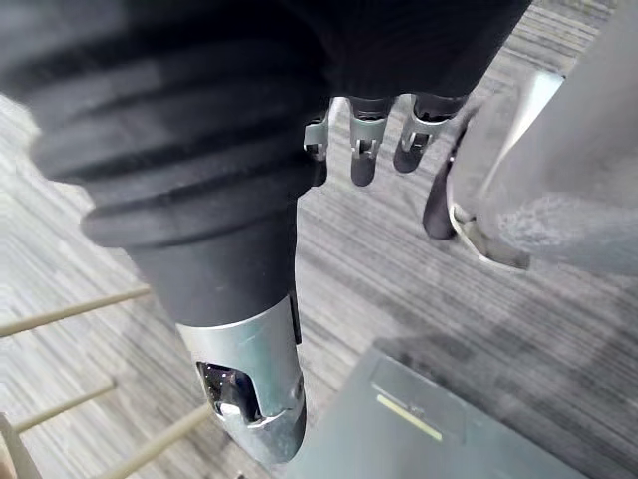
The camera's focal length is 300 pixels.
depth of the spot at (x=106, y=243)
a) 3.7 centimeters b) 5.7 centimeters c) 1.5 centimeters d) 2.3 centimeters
b)
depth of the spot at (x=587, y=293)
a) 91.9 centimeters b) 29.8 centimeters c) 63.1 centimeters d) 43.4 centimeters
d)
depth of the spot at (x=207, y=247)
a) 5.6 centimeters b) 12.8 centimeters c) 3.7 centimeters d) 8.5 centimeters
a)
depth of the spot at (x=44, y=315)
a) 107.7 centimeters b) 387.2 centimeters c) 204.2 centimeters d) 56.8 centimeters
d)
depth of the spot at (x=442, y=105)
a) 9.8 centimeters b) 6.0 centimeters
a)
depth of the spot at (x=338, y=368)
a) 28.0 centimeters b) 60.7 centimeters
b)
